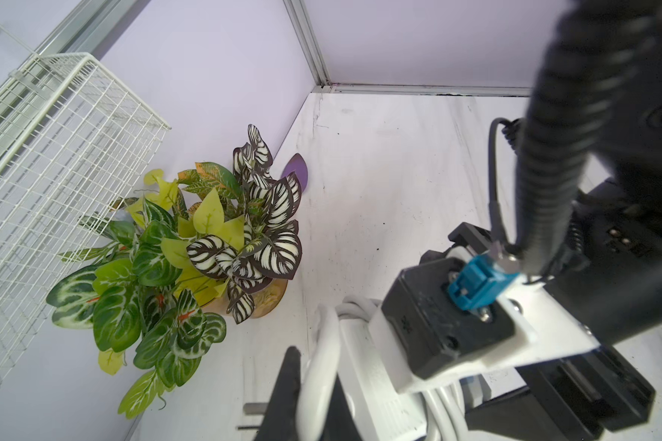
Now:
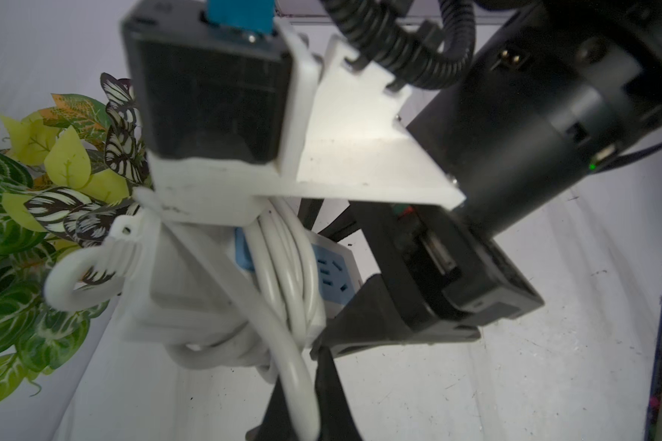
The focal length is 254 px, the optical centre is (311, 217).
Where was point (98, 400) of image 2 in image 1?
[164, 427]
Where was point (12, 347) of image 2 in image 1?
[155, 364]
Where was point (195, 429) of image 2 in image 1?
out of view
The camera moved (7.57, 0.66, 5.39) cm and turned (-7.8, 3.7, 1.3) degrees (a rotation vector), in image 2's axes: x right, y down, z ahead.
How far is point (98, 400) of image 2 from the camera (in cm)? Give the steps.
Same point in image 1: (164, 427)
Lens distortion: small, but non-square pixels can throw off triangulation
Depth ~ 44.1 cm
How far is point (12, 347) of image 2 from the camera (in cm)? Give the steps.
Same point in image 1: (155, 364)
Lens distortion: small, but non-square pixels can throw off triangulation
Depth ~ 21.4 cm
